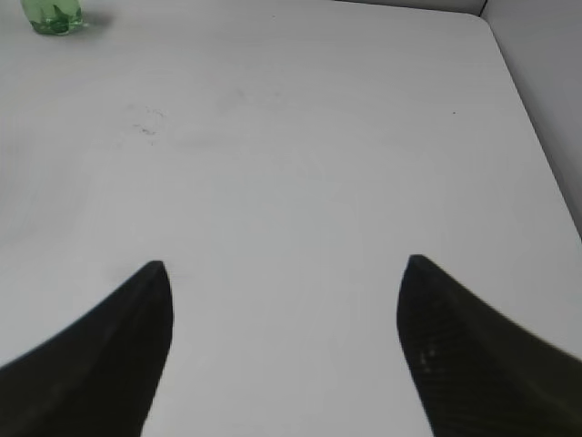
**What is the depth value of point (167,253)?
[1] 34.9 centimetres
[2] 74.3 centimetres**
1

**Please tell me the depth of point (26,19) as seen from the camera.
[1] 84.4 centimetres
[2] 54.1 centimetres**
2

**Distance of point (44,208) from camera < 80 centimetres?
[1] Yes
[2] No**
1

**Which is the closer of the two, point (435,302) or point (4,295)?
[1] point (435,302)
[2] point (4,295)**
1

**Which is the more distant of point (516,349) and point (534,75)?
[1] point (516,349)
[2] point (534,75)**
2

